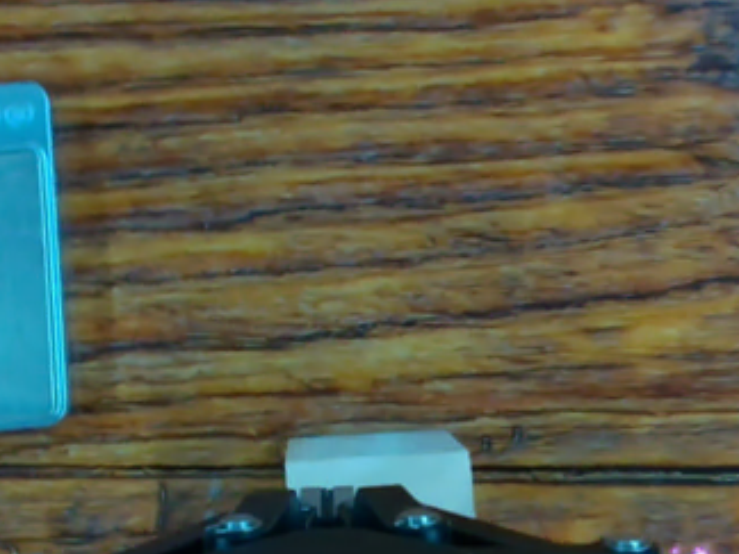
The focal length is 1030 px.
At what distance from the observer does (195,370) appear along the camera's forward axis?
1.261ft

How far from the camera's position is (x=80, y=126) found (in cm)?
38.5

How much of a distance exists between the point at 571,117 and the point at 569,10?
0.042 meters

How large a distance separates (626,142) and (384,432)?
144 mm

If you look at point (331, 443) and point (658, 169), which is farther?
point (658, 169)

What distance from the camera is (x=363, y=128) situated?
39.2 cm

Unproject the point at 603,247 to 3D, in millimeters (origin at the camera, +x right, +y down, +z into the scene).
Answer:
(89, -11, 395)

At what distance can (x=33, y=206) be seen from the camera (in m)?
0.372

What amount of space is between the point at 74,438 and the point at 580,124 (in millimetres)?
225

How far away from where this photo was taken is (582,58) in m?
0.397

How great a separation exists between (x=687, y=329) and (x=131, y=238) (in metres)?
0.213

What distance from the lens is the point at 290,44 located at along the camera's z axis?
0.391m

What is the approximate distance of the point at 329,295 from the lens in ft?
1.274

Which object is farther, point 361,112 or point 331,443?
point 361,112

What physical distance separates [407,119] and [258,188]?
0.062 m

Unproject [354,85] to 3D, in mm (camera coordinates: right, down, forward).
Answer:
(-6, -73, 392)

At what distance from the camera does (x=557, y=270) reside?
1.290 feet

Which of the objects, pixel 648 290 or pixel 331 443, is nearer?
pixel 331 443

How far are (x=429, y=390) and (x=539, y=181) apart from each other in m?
0.090

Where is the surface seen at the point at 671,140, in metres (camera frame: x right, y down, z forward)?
(0.116, -0.052, 0.397)

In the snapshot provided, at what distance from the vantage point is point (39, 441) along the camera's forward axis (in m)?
0.380
